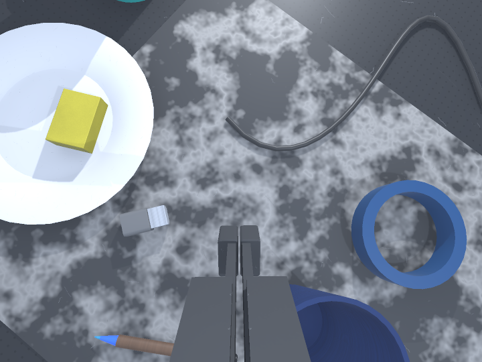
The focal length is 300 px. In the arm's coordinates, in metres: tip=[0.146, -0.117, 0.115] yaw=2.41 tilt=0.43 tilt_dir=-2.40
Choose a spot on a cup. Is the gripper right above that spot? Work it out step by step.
Cup: pixel (345, 329)
Going straight down, the gripper lands at: (232, 236)
Error right in the image ~ 0.087 m
Error up in the image ~ -0.071 m
Image right, in the arm's axes = (cos(yaw), sin(yaw)) = (cos(2.41), sin(2.41)) = (-0.744, 0.668)
Image up, in the arm's axes = (-sin(yaw), cos(yaw)) = (-0.668, -0.744)
Move = error right * image right + error up * image up = 0.087 * (-0.744, 0.668) + (-0.071) * (-0.668, -0.744) = (-0.017, 0.111) m
Goal = tip + move = (0.146, -0.117) + (-0.017, 0.111) = (0.129, -0.006) m
Distance to move = sqrt((-0.017)**2 + 0.111**2) = 0.112 m
Lined up (within 0.02 m)? 0.112 >= 0.02, so no
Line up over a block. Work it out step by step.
Block: pixel (77, 121)
Going straight down, the gripper lands at: (232, 236)
Error right in the image ~ -0.143 m
Error up in the image ~ 0.105 m
Image right, in the arm's axes = (cos(yaw), sin(yaw)) = (cos(2.41), sin(2.41)) = (-0.744, 0.668)
Image up, in the arm's axes = (-sin(yaw), cos(yaw)) = (-0.668, -0.744)
Move = error right * image right + error up * image up = -0.143 * (-0.744, 0.668) + 0.105 * (-0.668, -0.744) = (0.036, -0.174) m
Goal = tip + move = (0.146, -0.117) + (0.036, -0.174) = (0.182, -0.291) m
Distance to move = sqrt(0.036**2 + (-0.174)**2) = 0.178 m
Lined up before the move (within 0.02 m)? 0.178 >= 0.02, so no
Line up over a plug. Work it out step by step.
Plug: pixel (143, 220)
Going straight down, the gripper lands at: (232, 236)
Error right in the image ~ -0.081 m
Error up in the image ~ 0.015 m
Image right, in the arm's axes = (cos(yaw), sin(yaw)) = (cos(2.41), sin(2.41)) = (-0.744, 0.668)
Image up, in the arm's axes = (-sin(yaw), cos(yaw)) = (-0.668, -0.744)
Move = error right * image right + error up * image up = -0.081 * (-0.744, 0.668) + 0.015 * (-0.668, -0.744) = (0.050, -0.065) m
Goal = tip + move = (0.146, -0.117) + (0.050, -0.065) = (0.196, -0.182) m
Distance to move = sqrt(0.050**2 + (-0.065)**2) = 0.082 m
Lined up before the move (within 0.02 m)? 0.082 >= 0.02, so no
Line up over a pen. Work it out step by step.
Pen: pixel (140, 344)
Going straight down, the gripper lands at: (232, 236)
Error right in the image ~ -0.081 m
Error up in the image ~ -0.091 m
Image right, in the arm's axes = (cos(yaw), sin(yaw)) = (cos(2.41), sin(2.41)) = (-0.744, 0.668)
Image up, in the arm's axes = (-sin(yaw), cos(yaw)) = (-0.668, -0.744)
Move = error right * image right + error up * image up = -0.081 * (-0.744, 0.668) + (-0.091) * (-0.668, -0.744) = (0.121, 0.014) m
Goal = tip + move = (0.146, -0.117) + (0.121, 0.014) = (0.267, -0.103) m
Distance to move = sqrt(0.121**2 + 0.014**2) = 0.122 m
Lined up before the move (within 0.02 m)? 0.122 >= 0.02, so no
